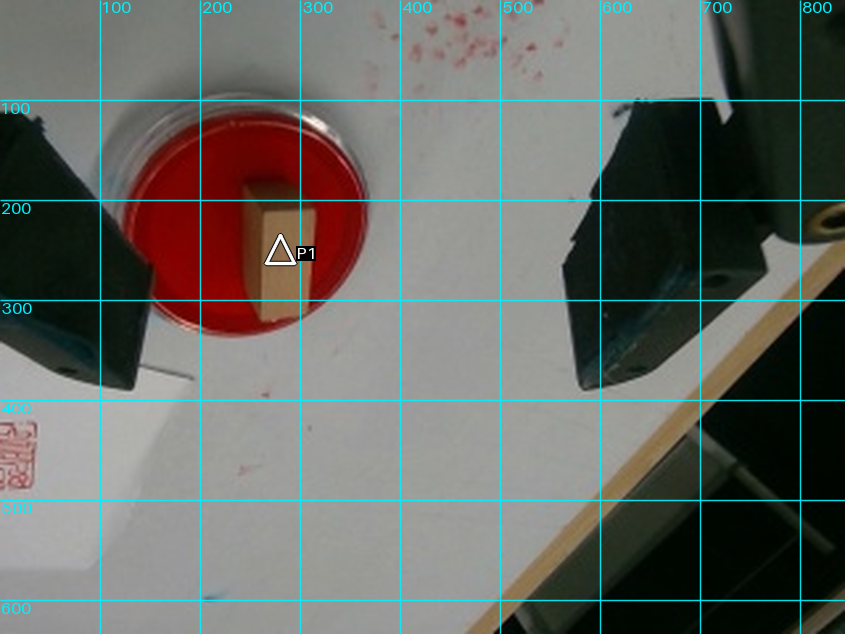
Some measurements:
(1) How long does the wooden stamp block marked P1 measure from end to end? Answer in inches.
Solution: Roughly 1.6 inches.
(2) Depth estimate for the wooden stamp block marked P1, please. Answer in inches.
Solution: Roughly 6.2 inches.
